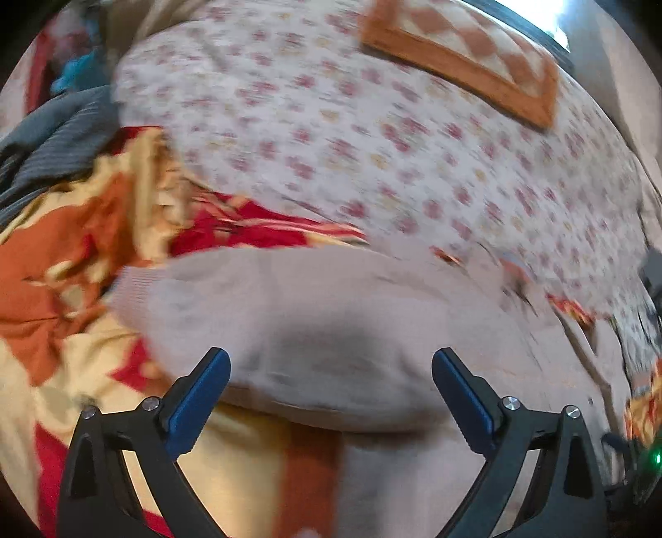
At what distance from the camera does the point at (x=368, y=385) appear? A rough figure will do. Roughly 6 inches.
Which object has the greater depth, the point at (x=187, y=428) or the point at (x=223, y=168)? The point at (x=223, y=168).
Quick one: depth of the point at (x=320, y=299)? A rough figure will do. Roughly 8 inches.
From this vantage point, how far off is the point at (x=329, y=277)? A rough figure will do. Roughly 9 inches.
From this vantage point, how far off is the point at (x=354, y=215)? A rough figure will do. Roughly 14 inches.
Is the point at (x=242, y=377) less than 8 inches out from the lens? Yes.
